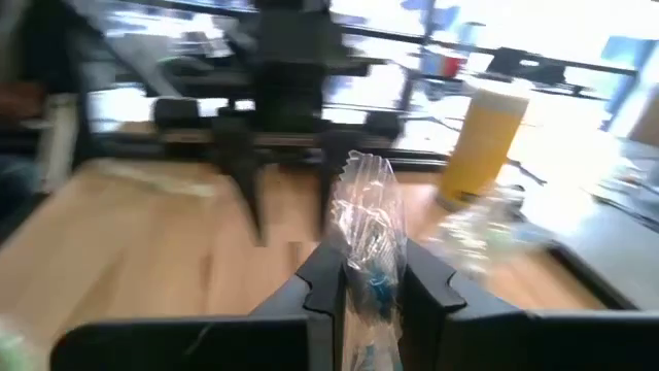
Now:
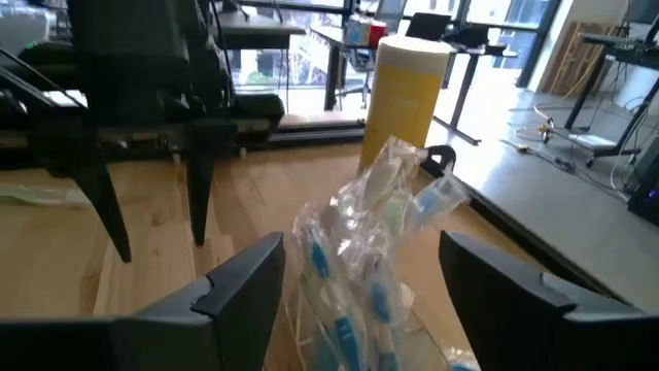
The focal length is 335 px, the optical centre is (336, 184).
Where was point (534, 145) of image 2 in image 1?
[618, 197]
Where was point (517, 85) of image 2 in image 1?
[603, 129]
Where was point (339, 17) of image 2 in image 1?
[416, 45]
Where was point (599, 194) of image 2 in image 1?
out of view
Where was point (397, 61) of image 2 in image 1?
[488, 103]
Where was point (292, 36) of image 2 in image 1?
[373, 65]
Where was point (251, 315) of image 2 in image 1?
on the gripper
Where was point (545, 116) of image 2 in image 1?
[633, 166]
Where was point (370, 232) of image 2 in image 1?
[484, 257]
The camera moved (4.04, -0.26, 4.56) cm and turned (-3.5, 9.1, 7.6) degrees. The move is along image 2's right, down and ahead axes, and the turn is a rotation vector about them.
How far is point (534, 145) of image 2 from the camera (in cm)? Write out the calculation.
In image 1: (618, 197)
Lens distortion: small
With the camera's turn undone = (618, 197) rotated by (3.5, -9.1, -7.6) degrees = (536, 146)
Disparity in x = 536 − 534 = 2 px, too small to triangulate
Depth ≈ 295.6 cm
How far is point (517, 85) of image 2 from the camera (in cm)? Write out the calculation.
In image 1: (603, 129)
Lens distortion: small
With the camera's turn undone = (603, 129) rotated by (3.5, -9.1, -7.6) degrees = (519, 86)
Disparity in x = 519 − 517 = 2 px, too small to triangulate
Depth ≈ 461.6 cm
